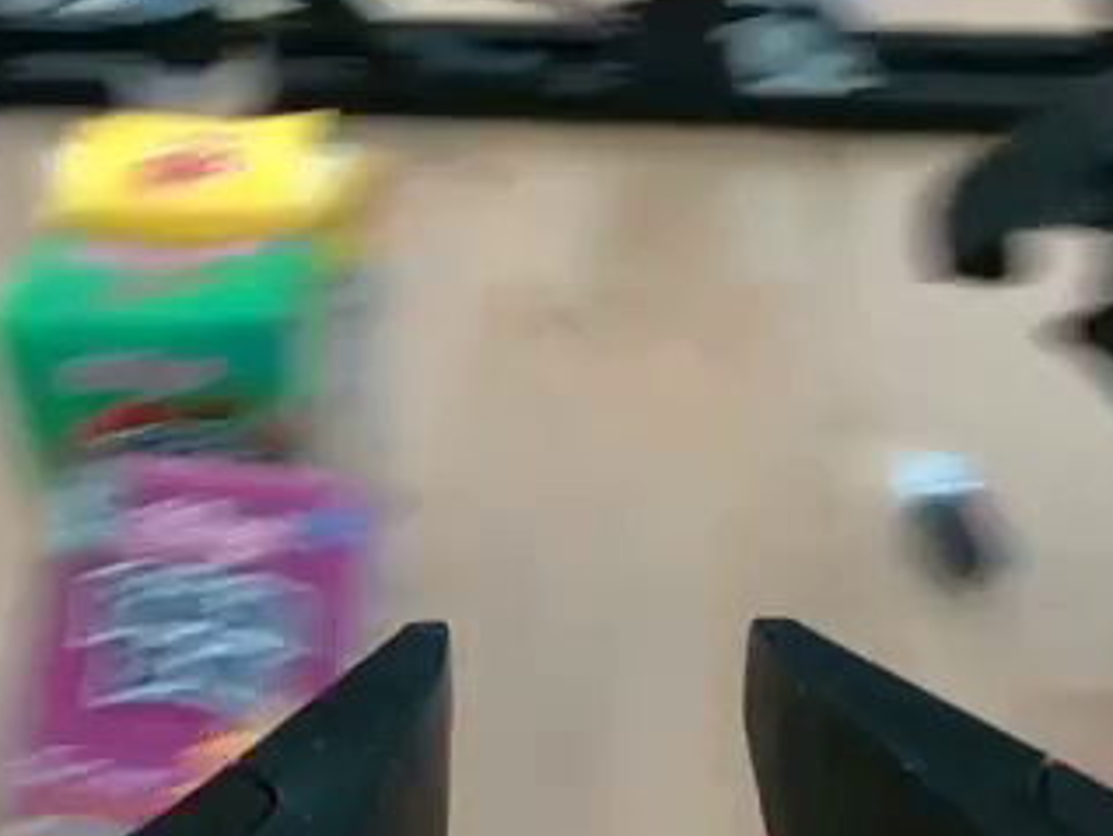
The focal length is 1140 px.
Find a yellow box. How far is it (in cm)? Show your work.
Location: (173, 180)
Opposite edges: (57, 157), (367, 195)
Size in pixels = sqrt((367 - 57)^2 + (195 - 157)^2) = 312 px
Real size: about 8.3 cm
Depth = focal length * real size / size in pixels = 1140 * 8.3 / 312 = 30.3 cm
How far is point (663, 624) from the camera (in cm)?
34.0
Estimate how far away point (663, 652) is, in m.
0.333
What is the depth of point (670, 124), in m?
0.548
